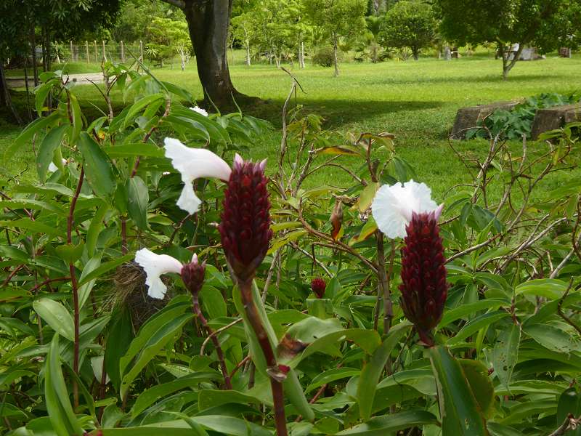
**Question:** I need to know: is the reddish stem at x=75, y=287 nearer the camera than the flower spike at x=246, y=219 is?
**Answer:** nope

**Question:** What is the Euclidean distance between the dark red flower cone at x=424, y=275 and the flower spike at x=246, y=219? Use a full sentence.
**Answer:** Going straight from the dark red flower cone at x=424, y=275 to the flower spike at x=246, y=219 covers 0.22m.

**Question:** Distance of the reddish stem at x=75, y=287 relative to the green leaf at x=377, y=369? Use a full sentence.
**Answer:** The distance from the green leaf at x=377, y=369 to the reddish stem at x=75, y=287 is 0.59m.

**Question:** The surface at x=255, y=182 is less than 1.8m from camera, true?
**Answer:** yep

